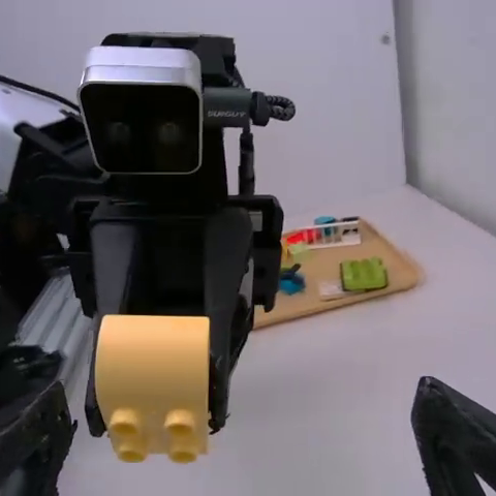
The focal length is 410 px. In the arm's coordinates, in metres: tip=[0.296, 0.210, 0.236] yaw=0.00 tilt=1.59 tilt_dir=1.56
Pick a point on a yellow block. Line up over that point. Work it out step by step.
Yellow block: at (152, 372)
Going straight down, the gripper lands: below the picture
Offset right in the picture ≈ -0.026 m
Offset up in the picture ≈ 0.017 m
Picture right, in the arm's axes = (cos(yaw), sin(yaw)) = (cos(0.00), sin(0.00)) = (1.000, 0.000)
Picture up, in the arm's axes = (-sin(yaw), cos(yaw)) = (0.000, 1.000)
Move = offset right × picture right + offset up × picture up = -0.026 × (1.000, 0.000) + 0.017 × (0.000, 1.000) = (-0.026, 0.017) m
Target = tip + move = (0.296, 0.210) + (-0.026, 0.017) = (0.270, 0.227) m
Distance to move = √((-0.026)² + 0.017²) = 0.031 m
Lined up before moving (within 0.02 m)? 0.031 ≥ 0.02, so no
